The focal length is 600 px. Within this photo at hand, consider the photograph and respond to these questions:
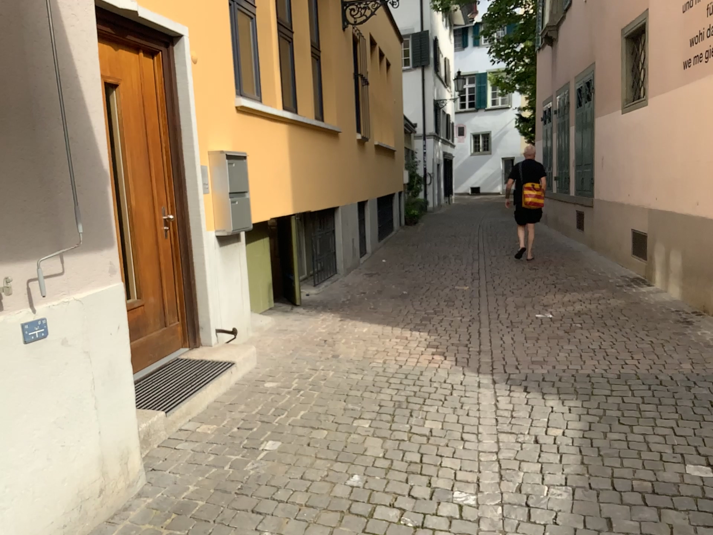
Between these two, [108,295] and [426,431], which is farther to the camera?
[426,431]

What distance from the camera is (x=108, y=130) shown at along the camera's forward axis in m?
3.73

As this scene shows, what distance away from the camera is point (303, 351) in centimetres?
491

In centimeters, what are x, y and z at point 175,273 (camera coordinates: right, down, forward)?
(-130, 4, 441)

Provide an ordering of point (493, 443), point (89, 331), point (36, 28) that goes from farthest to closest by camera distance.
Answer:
point (493, 443) > point (89, 331) > point (36, 28)

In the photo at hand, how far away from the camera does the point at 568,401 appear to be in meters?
3.82

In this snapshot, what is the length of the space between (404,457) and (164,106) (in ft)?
9.63

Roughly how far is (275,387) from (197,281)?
3.55 ft

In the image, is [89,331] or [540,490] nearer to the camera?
[89,331]

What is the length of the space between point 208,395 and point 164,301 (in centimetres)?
86

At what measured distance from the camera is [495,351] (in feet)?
16.2

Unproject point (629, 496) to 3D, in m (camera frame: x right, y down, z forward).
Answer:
(1.25, 1.03, 2.68)

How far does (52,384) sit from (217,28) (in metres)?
3.54

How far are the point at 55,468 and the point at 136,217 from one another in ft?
6.74

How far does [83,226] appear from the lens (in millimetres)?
2484

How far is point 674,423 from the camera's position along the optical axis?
3.39 metres

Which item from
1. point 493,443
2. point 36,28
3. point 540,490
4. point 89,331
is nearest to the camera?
point 36,28

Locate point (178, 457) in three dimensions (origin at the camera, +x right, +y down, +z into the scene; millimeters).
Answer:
(-897, 984, 3100)

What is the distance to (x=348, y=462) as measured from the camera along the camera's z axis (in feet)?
10.2

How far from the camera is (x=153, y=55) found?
13.6ft

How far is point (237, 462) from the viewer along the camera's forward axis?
10.1 ft

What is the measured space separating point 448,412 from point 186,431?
1590 millimetres

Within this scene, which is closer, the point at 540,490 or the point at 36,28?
the point at 36,28
